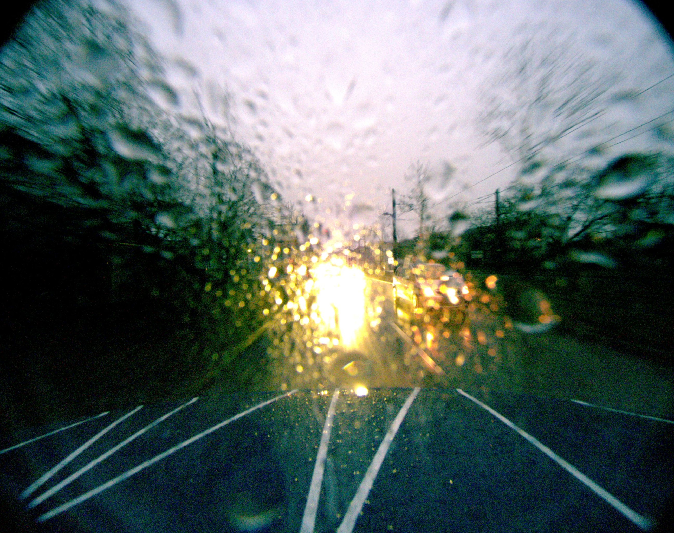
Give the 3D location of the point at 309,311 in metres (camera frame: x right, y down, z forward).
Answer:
(-1.08, 1.61, 8.94)

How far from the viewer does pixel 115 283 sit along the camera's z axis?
5.41 meters

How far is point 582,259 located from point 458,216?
1354 centimetres

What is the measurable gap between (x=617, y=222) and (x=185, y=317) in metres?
39.9

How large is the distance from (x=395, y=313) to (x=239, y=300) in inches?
252

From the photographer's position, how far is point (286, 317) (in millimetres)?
8228

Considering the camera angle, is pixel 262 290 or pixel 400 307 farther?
pixel 262 290

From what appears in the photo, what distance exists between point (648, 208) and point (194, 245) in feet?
196

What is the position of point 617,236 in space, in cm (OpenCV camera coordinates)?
(3031, -351, 2564)

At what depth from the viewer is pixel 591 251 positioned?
1090 inches

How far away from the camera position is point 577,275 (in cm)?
2273

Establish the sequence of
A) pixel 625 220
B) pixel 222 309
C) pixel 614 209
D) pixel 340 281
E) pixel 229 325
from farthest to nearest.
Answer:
1. pixel 625 220
2. pixel 614 209
3. pixel 340 281
4. pixel 222 309
5. pixel 229 325

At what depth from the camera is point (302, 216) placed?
3785 centimetres

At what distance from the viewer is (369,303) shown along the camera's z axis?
1063 centimetres

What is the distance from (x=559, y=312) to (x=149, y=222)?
40.8 feet

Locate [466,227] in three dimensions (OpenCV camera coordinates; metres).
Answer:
(14.56, -4.79, 26.94)

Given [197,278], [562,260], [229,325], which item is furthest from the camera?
[562,260]

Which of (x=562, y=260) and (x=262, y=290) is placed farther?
(x=562, y=260)

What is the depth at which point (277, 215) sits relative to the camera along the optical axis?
29986 millimetres

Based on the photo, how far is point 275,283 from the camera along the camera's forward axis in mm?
21845

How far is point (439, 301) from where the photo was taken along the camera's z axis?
7.98 metres

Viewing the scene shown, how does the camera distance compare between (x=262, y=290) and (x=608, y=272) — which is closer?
(x=262, y=290)

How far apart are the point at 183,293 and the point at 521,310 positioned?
1063cm
